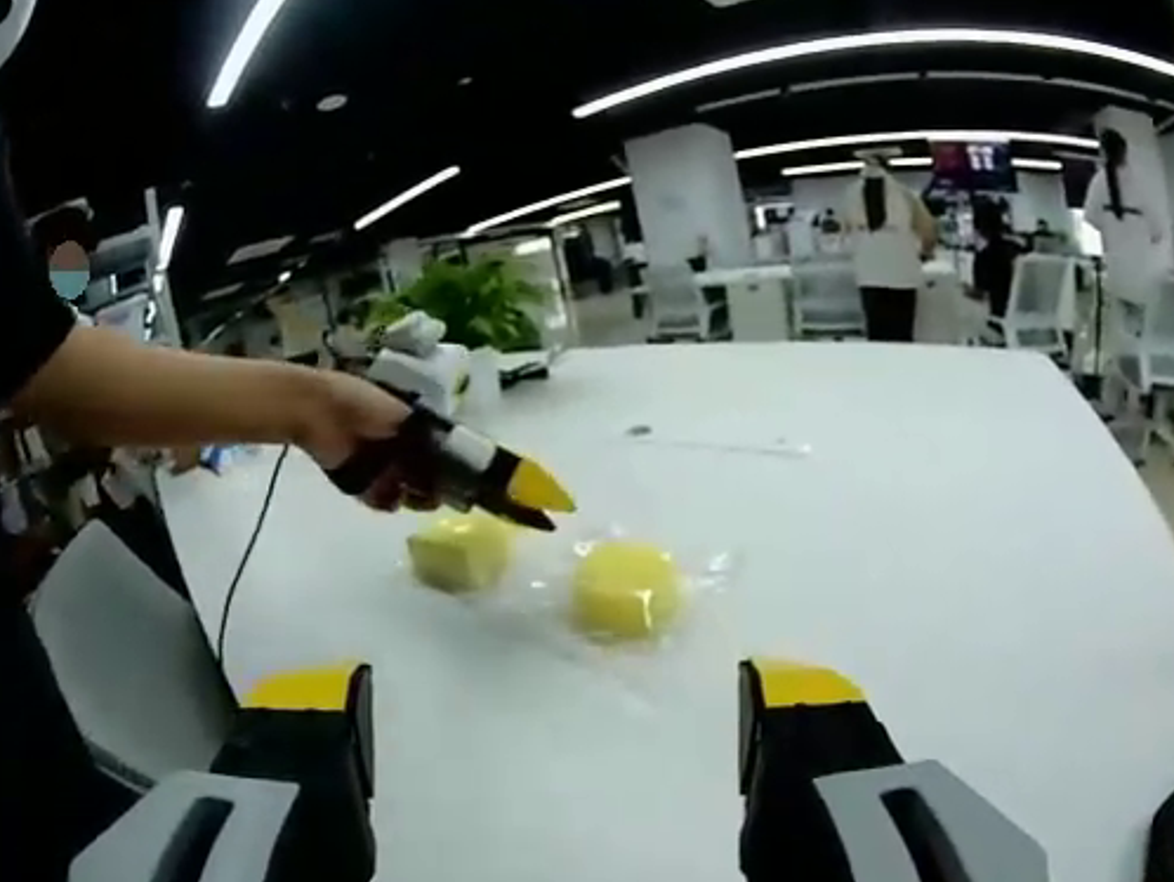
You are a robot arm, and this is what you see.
Width-wise, the small pale yellow silicone block at (625, 597) comes in at 75 mm.
Ranking the plant and the small pale yellow silicone block at (625, 597) by depth, the farther comes out as the plant.
